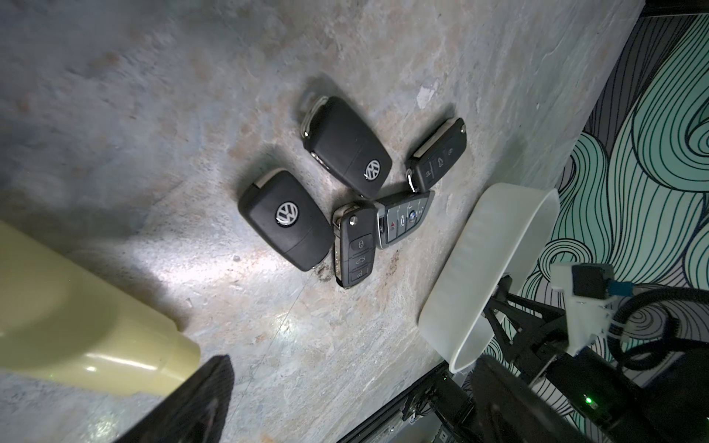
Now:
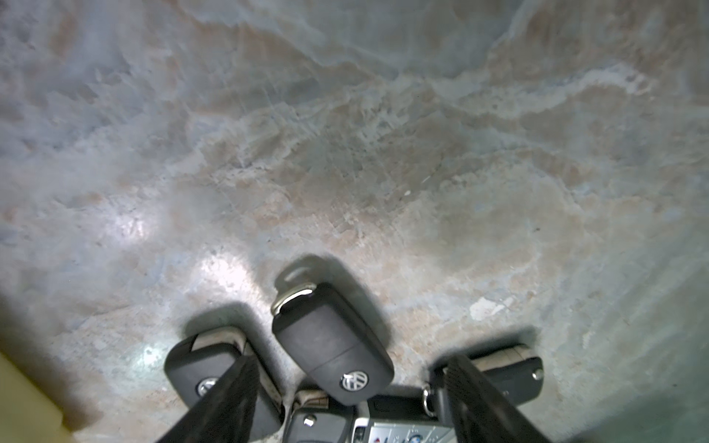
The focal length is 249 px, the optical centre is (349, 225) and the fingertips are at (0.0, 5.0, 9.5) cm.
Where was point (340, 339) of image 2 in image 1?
[355, 136]
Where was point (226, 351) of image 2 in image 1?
[286, 176]
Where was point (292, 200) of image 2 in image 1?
[284, 21]
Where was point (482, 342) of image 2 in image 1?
[428, 127]
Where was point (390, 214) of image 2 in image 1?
[354, 21]
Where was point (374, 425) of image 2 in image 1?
[388, 212]
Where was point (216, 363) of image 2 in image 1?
[283, 188]
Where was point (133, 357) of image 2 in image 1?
[202, 238]
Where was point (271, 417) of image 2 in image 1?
[328, 230]
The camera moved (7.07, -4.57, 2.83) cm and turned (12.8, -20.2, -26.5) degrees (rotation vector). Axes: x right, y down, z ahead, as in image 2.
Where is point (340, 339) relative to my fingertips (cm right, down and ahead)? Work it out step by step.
Same point in image 1: (355, 136)
Lens distortion: small
Without the rotation = (355, 136) rotated by (-12.8, 20.2, 26.5) degrees = (471, 221)
Shift in x = 471 - 340 = 131 px
Pixels from centre = 471 - 349 = 122 px
Depth = (focal length × move right - pixels from centre × move ahead) / shift = (249 × 7.07 - 122 × 2.83) / 131 = (1760.43 - 345.26) / 131 = 1415.17 / 131 = 10.8 cm
Right of the camera ≈ -0.4 cm
Down from the camera ≈ 4.6 cm
From the fingertips = (right, down, depth) - fingertips = (-0.4, 4.6, 10.8) - (0.0, 5.0, 9.5) = (-0.4, -0.4, 1.3) cm
Between the fingers? maybe
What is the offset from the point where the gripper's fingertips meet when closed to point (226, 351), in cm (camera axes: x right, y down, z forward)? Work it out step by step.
Same point in image 1: (286, 176)
Lens distortion: small
Without the rotation = (286, 176) rotated by (-12.8, 20.2, 26.5) degrees = (388, 229)
Shift in x = 388 - 226 = 162 px
Pixels from centre = 388 - 349 = 39 px
Depth = (focal length × move right - pixels from centre × move ahead) / shift = (249 × 7.07 - 39 × 2.83) / 162 = (1760.43 - 110.37) / 162 = 1650.06 / 162 = 10.2 cm
Right of the camera ≈ -5.0 cm
Down from the camera ≈ 4.9 cm
From the fingertips = (right, down, depth) - fingertips = (-5.0, 4.9, 10.2) - (0.0, 5.0, 9.5) = (-5.0, -0.1, 0.7) cm
Between the fingers? no
